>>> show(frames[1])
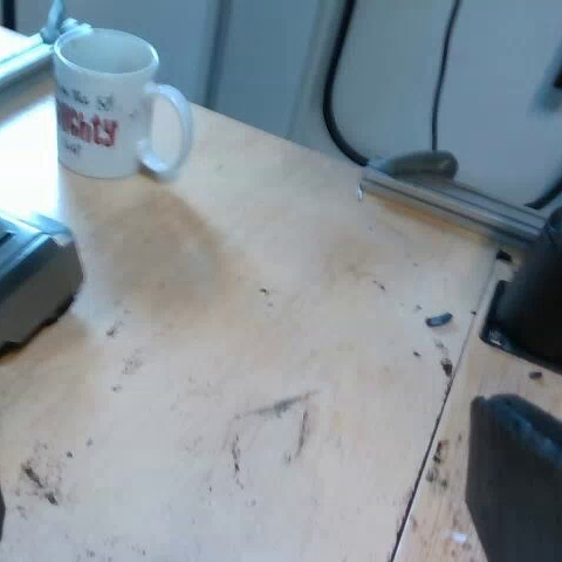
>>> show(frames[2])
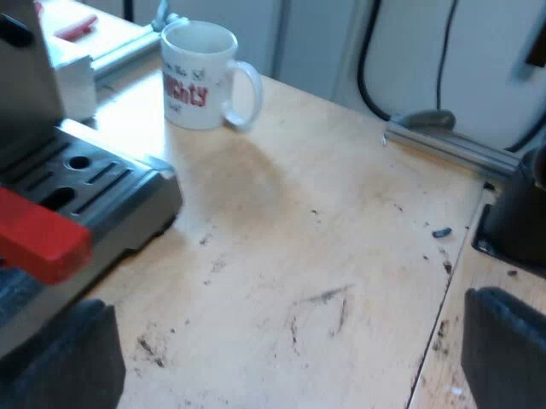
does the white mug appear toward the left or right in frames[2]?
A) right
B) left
B
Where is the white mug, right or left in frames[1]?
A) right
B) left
B
